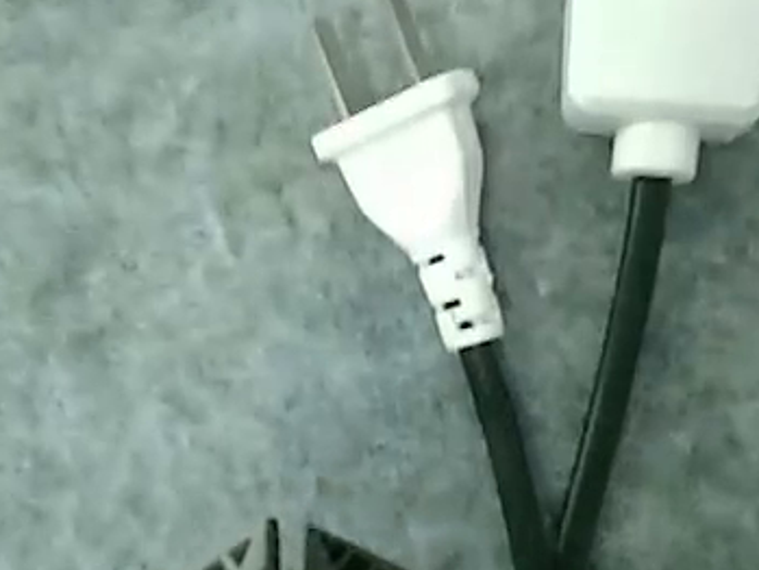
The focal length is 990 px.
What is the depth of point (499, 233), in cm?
14.1
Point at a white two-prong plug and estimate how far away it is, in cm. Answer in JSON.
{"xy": [405, 151], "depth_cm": 13.1}
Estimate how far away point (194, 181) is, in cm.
14.5
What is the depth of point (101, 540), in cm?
14.3
